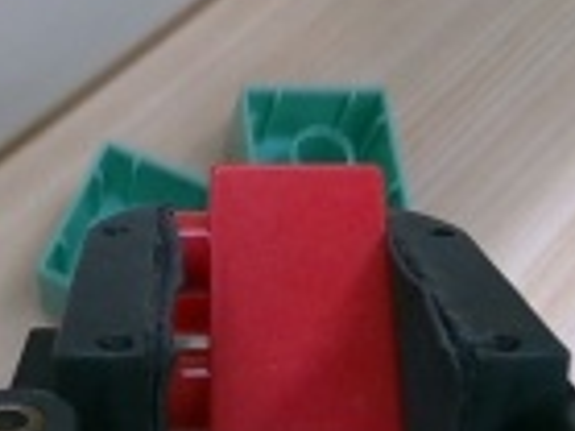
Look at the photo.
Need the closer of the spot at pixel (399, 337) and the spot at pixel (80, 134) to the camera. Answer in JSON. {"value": "spot at pixel (399, 337)"}
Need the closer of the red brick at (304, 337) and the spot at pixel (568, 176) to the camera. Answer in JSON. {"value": "red brick at (304, 337)"}
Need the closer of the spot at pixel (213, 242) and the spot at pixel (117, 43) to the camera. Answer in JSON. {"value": "spot at pixel (213, 242)"}
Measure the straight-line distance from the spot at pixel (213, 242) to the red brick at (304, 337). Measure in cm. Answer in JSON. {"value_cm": 1.3}
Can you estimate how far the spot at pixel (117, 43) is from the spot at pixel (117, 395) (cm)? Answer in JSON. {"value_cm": 13.6}
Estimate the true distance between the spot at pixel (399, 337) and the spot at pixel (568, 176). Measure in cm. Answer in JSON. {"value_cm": 15.3}
